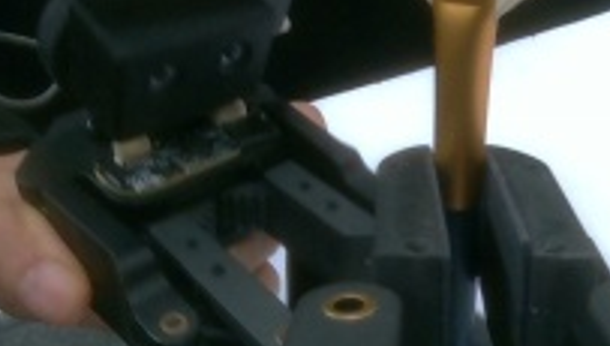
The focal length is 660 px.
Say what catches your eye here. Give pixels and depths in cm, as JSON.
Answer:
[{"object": "brush", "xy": [467, 79], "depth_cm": 8.2}]

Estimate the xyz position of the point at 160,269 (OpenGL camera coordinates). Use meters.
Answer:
(-0.030, -0.021, -0.147)

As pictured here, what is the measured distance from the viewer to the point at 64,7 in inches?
6.09

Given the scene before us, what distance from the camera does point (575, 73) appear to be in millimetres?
416

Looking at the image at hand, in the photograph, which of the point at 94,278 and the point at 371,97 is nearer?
the point at 94,278

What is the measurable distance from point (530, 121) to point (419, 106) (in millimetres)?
83

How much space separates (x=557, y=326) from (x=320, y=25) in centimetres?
86.2

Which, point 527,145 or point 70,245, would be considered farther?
point 527,145

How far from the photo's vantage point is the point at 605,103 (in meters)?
0.38

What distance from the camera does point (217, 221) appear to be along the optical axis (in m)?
0.18

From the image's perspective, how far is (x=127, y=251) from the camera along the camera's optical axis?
150mm

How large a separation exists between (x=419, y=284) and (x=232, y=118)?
12.4cm

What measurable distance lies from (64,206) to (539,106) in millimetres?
321

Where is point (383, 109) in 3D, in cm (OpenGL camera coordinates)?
(5.6, 4.5, -45.7)

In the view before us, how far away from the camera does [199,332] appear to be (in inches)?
5.24

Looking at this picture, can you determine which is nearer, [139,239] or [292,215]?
[139,239]

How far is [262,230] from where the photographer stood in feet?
0.61

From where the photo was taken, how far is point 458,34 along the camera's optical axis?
81 millimetres
